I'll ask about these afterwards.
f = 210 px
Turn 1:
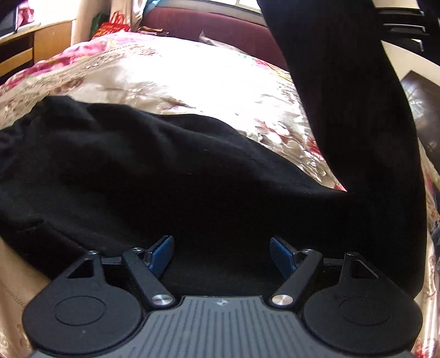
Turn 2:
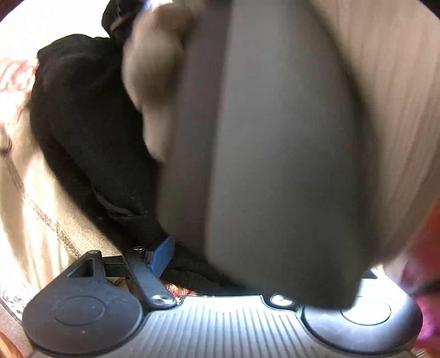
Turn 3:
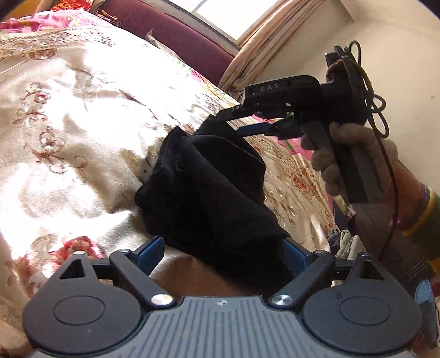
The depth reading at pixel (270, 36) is one hundred seventy-two centimetres.
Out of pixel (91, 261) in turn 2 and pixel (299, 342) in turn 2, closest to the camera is pixel (299, 342) in turn 2.
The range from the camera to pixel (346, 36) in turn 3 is one hundred fifty-nine centimetres.
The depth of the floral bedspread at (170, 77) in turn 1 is forty-one centimetres.
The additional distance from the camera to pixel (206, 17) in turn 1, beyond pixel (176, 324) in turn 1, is one hundred thirty-eight centimetres.
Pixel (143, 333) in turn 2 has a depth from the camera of four centimetres.
